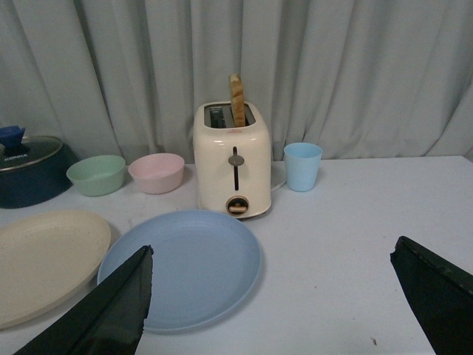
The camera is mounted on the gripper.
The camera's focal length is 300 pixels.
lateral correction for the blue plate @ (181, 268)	left
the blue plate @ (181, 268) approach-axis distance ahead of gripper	236mm
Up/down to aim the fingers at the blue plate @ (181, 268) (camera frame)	down
